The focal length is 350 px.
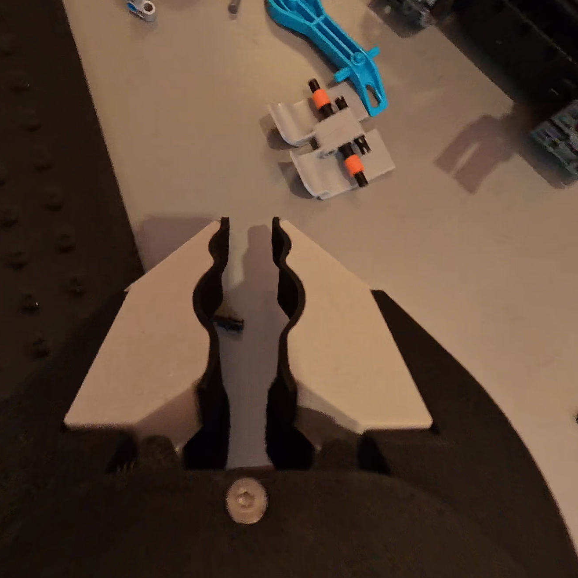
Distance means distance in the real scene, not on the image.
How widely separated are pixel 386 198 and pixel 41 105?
0.183 m

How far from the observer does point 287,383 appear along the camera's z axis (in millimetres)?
76

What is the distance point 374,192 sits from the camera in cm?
19.1

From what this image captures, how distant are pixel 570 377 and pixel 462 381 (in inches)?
6.17

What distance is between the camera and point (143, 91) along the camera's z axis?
182 millimetres

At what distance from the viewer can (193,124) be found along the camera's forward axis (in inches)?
7.24

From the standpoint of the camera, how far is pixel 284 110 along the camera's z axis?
0.576ft

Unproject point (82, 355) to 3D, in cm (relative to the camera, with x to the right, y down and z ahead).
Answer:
(-4.4, 1.4, 7.2)

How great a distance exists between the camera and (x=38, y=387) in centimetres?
6.6

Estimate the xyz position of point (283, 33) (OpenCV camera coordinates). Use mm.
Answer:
(-4, -147, 190)

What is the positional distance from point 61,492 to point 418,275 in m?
0.174

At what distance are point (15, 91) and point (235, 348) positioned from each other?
0.560 ft

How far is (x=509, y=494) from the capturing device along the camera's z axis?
6.1cm

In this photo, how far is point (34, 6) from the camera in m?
0.159

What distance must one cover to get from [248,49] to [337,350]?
18.8 cm

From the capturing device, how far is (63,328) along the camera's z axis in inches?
6.06

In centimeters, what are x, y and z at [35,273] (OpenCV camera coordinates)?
(-11.9, -0.8, 15.4)
